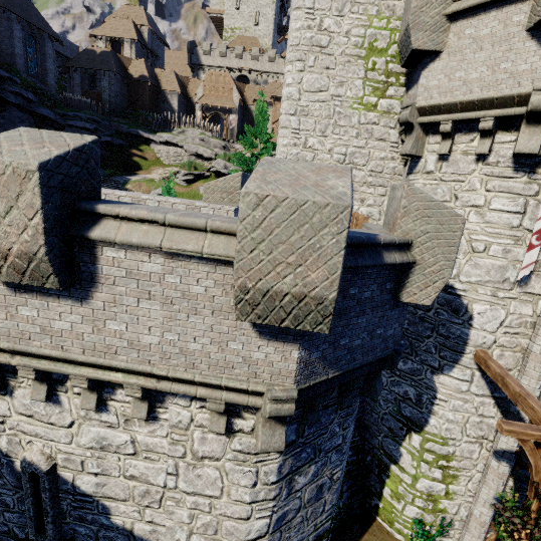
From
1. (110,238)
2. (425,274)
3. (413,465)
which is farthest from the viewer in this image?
(413,465)

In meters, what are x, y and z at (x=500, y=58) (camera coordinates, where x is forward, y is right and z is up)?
(7.67, 5.58, 5.10)

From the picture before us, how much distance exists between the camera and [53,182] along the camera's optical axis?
464cm

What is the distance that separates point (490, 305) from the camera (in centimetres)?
863

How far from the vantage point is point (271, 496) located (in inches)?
254

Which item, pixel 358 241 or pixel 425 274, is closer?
pixel 358 241

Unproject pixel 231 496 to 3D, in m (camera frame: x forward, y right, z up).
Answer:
(6.39, -0.78, -4.61)

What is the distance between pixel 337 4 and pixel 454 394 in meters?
13.0

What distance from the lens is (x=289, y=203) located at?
3867mm

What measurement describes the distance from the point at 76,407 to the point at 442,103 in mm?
11482

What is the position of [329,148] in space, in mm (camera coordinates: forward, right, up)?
(11636, 2172, 4366)

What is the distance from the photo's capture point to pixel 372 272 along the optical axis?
18.6 ft

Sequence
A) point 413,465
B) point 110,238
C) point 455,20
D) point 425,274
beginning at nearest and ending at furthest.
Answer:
point 110,238, point 425,274, point 455,20, point 413,465

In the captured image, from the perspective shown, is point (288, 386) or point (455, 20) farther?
point (455, 20)

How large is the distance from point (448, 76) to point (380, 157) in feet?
10.3

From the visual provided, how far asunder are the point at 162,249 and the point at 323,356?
315cm

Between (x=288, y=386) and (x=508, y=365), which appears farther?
(x=508, y=365)

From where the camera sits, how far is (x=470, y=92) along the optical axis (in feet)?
27.0

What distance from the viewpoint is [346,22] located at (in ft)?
35.3

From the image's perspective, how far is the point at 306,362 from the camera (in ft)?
17.1

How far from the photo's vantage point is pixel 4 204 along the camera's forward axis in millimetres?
4577

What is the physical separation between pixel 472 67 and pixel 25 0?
47343 mm

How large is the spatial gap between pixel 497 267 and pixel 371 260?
550 cm
